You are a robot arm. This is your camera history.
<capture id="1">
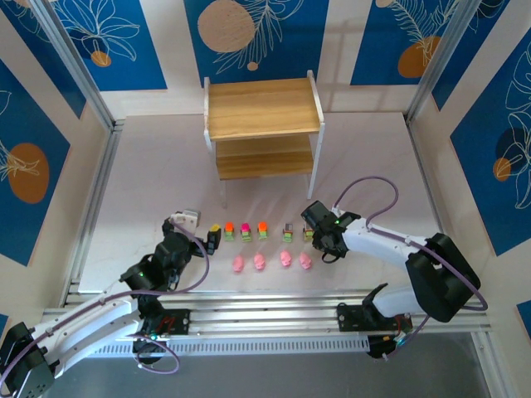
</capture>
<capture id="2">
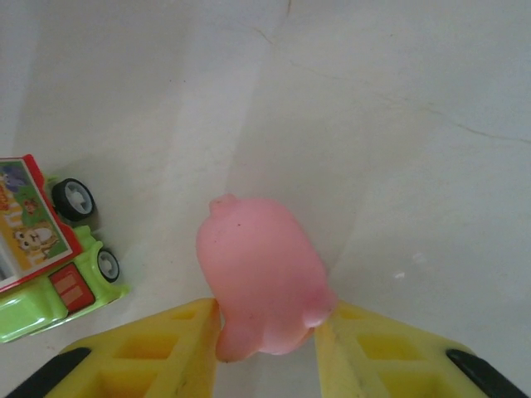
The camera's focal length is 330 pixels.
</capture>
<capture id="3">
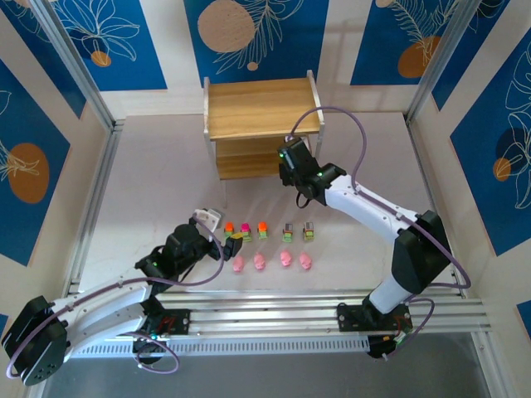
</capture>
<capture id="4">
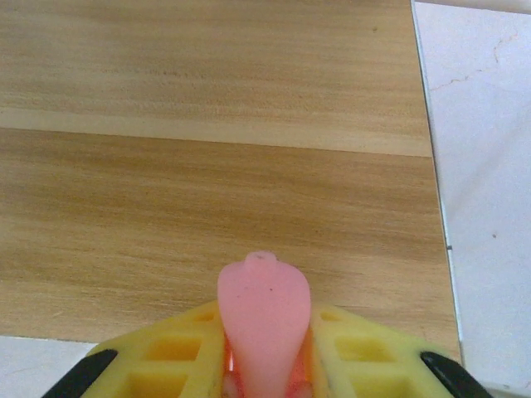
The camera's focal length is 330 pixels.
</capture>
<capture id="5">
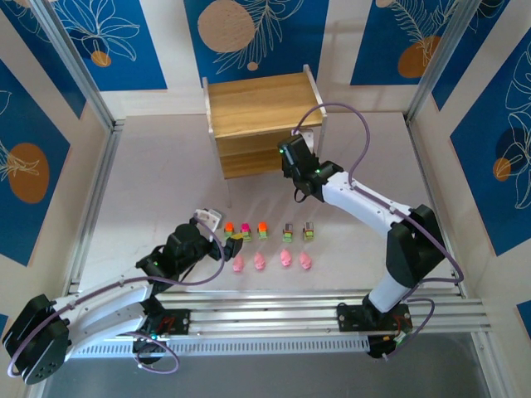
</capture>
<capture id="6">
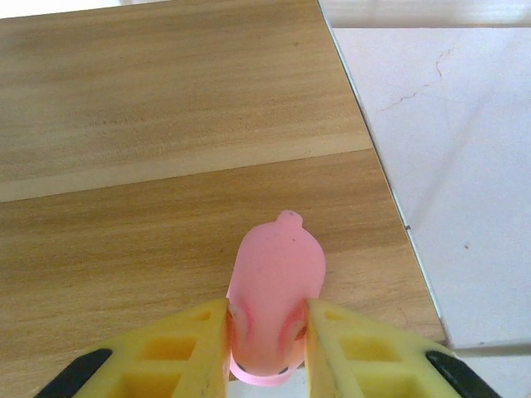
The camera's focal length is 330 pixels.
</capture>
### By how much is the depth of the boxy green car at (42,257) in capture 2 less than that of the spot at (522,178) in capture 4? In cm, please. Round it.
23 cm

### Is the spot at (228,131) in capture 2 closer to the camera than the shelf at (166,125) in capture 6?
yes

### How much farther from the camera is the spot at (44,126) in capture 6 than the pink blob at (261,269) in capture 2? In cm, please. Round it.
6 cm

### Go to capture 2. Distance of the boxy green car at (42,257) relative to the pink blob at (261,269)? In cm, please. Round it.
5 cm

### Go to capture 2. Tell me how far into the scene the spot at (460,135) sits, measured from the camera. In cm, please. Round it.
10 cm

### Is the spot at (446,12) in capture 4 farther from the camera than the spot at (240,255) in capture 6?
yes

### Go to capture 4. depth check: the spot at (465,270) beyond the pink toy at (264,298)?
yes

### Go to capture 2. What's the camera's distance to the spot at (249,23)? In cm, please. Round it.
9 cm

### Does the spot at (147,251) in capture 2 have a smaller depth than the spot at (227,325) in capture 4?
no

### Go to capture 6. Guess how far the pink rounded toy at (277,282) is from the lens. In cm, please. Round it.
9 cm

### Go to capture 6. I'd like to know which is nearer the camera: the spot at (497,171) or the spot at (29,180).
the spot at (29,180)

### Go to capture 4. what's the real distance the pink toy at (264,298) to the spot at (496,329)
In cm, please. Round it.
28 cm

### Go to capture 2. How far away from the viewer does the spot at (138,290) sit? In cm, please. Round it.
11 cm

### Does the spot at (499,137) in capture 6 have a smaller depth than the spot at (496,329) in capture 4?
no

